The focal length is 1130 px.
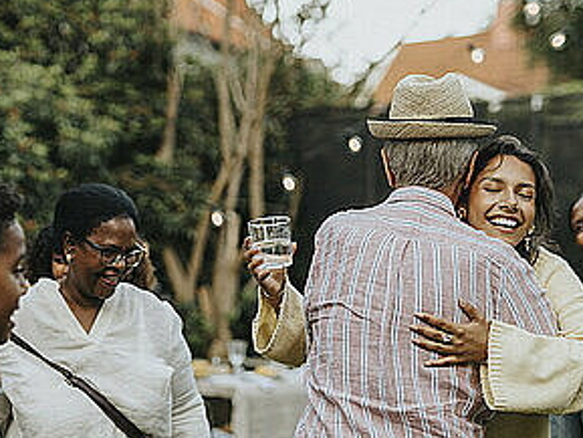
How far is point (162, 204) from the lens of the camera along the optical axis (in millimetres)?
11238

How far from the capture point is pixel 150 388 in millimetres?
3081

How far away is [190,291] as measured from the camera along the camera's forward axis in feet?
38.2

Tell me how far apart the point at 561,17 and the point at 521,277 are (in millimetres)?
13092

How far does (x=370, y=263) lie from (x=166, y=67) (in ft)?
30.5

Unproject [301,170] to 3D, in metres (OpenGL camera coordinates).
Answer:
(0.10, 0.51, -12.05)

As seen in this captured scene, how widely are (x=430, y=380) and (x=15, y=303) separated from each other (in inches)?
36.8

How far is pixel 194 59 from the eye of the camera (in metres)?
11.8

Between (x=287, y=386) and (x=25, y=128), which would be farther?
(x=25, y=128)

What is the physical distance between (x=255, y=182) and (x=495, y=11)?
150 inches

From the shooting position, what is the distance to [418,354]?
8.09ft

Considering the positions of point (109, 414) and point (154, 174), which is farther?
point (154, 174)

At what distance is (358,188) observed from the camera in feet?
38.4

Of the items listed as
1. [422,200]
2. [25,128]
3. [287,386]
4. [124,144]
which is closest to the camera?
[422,200]

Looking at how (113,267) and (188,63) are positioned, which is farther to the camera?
(188,63)

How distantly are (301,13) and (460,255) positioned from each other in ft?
31.0

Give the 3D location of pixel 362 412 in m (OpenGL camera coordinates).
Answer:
(0.15, -0.42, -2.48)

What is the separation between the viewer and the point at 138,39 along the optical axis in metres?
11.2

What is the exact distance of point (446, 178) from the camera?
8.92 ft

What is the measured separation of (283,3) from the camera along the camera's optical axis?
11603mm

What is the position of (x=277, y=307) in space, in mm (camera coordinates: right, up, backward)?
(-37, -227, -2917)

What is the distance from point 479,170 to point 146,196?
8.40 metres

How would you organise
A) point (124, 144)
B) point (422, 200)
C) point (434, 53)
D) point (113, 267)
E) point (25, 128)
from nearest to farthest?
point (422, 200)
point (113, 267)
point (25, 128)
point (124, 144)
point (434, 53)
